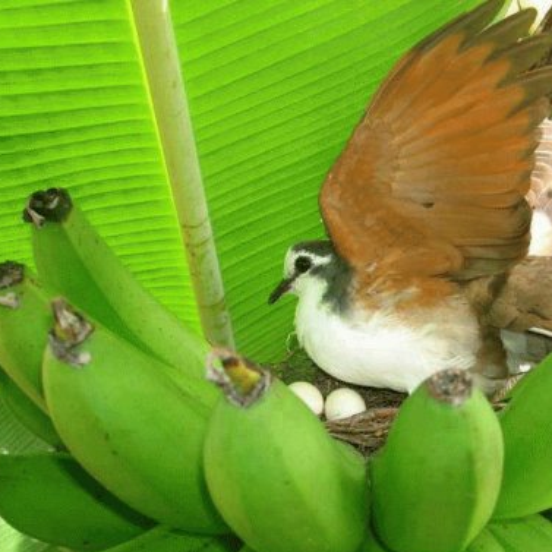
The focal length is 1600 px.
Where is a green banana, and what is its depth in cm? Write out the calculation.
Pixel: (131, 422)
Edge pixels: (54, 302), (215, 530)
Span in pixels = sqrt((215 - 54)**2 + (530 - 302)**2) = 279 px
Actual span ~ 12.5 cm
Distance = focal length * actual span / span in pixels = 1600 * 12.5 / 279 = 71.7 cm
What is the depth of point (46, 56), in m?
0.906
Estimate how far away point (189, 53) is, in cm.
93.8
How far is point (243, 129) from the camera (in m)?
0.995
